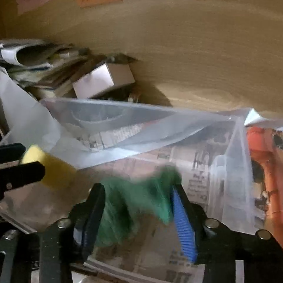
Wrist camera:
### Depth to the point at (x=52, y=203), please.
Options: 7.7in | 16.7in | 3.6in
7.7in

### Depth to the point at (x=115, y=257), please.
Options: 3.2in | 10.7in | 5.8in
5.8in

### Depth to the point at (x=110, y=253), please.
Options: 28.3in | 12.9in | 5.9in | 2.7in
5.9in

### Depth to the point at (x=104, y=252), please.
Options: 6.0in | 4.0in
6.0in

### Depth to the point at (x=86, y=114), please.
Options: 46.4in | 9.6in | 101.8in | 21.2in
9.6in

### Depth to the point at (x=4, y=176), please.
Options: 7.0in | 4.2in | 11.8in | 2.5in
4.2in

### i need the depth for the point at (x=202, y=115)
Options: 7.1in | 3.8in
7.1in

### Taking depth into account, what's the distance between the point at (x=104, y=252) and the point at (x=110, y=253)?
0.3in

